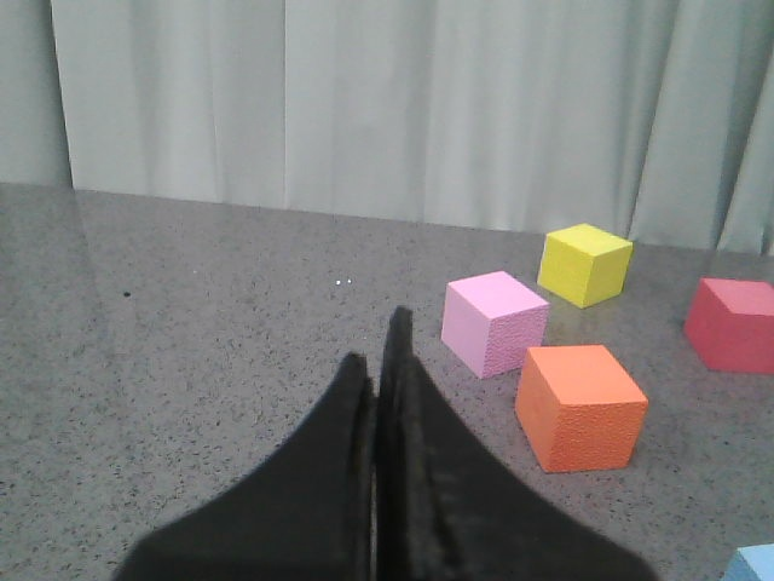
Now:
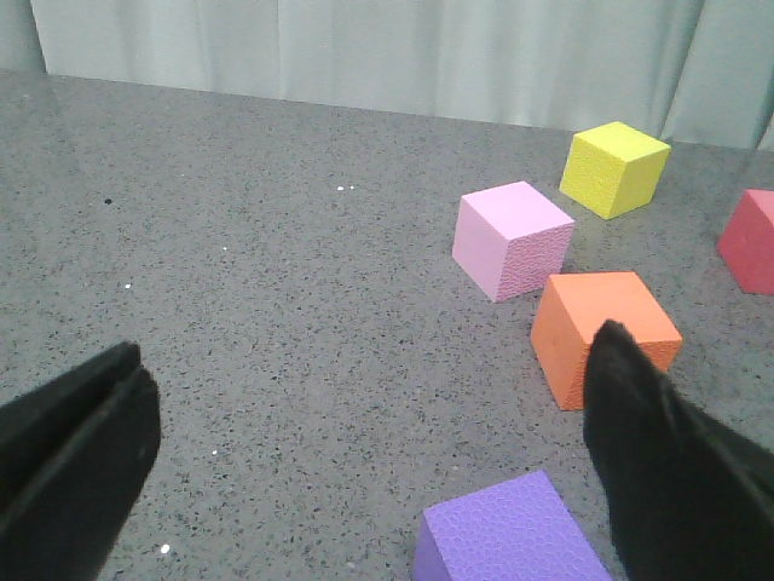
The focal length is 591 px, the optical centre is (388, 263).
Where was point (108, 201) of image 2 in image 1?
[126, 294]
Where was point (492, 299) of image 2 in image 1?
[479, 376]
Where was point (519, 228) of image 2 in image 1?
[500, 308]
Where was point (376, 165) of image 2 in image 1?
[371, 263]
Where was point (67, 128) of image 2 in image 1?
[90, 234]
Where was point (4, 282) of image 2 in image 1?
[29, 363]
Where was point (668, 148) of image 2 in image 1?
[630, 245]
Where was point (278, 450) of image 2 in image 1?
hidden
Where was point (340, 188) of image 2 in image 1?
[338, 282]
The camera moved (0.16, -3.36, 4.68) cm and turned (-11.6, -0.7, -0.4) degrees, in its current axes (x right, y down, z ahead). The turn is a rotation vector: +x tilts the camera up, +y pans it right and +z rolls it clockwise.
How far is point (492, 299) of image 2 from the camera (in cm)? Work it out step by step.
Match in image 1: (479, 376)
Lens distortion: small
With the camera's turn undone = (479, 376) rotated by (11.6, 0.7, 0.4) degrees = (484, 256)
Disparity in y = 256 - 299 = -43 px
Pixels from centre = 256 - 263 = -7 px
Depth = (focal length · move down - pixels from centre · move ahead) / disparity = (591 · (-3.36) - (-7) · 4.68) / (-43) = (-1985.76 - (-32.76)) / (-43) = -1953 / (-43) = 45.4 cm
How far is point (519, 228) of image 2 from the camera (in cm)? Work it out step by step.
Match in image 1: (500, 308)
Lens distortion: small
With the camera's turn undone = (500, 308) rotated by (11.6, 0.7, 0.4) degrees = (508, 189)
Disparity in y = 189 - 228 = -39 px
Pixels from centre = 189 - 263 = -74 px
Depth = (focal length · move down - pixels from centre · move ahead) / disparity = (591 · (-3.36) - (-74) · 4.68) / (-39) = (-1985.76 - (-346.32)) / (-39) = -1639.44 / (-39) = 42.0 cm
